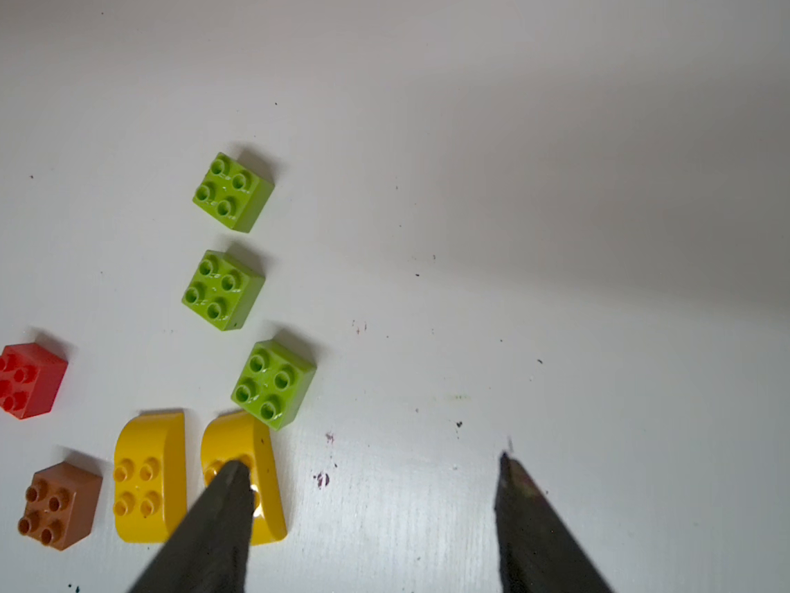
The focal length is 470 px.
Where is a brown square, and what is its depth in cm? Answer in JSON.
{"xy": [55, 522], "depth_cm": 26.1}
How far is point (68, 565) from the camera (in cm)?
27.2
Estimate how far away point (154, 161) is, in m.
0.30
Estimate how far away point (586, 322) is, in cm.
22.8
